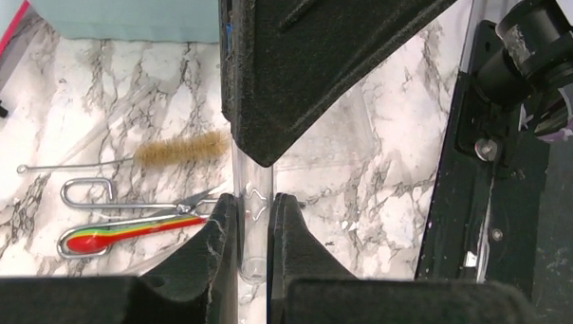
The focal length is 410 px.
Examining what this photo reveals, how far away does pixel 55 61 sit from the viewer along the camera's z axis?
0.435 metres

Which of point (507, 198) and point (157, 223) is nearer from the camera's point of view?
point (157, 223)

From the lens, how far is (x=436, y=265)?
0.427 meters

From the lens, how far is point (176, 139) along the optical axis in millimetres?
416

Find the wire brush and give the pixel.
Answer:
(179, 150)

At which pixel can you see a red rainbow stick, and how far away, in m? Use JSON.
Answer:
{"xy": [132, 231], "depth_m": 0.383}

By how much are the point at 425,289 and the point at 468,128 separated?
49.2 cm

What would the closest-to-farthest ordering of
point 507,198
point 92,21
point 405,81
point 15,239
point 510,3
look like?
point 15,239
point 92,21
point 507,198
point 405,81
point 510,3

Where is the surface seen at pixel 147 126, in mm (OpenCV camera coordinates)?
(-146, -37, 427)

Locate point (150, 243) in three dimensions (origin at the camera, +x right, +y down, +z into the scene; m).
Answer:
(-0.130, 0.077, 0.390)

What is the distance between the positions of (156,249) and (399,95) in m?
0.322

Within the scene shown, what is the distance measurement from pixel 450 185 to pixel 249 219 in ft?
1.284

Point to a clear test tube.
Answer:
[255, 205]

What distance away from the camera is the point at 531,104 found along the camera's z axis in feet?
1.667

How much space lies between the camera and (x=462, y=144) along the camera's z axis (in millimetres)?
473

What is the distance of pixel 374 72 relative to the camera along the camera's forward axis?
1.620ft

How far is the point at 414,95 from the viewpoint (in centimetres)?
49.3

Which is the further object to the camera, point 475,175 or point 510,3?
point 510,3

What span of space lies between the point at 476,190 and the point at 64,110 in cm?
45.2

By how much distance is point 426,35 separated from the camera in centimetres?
52.6
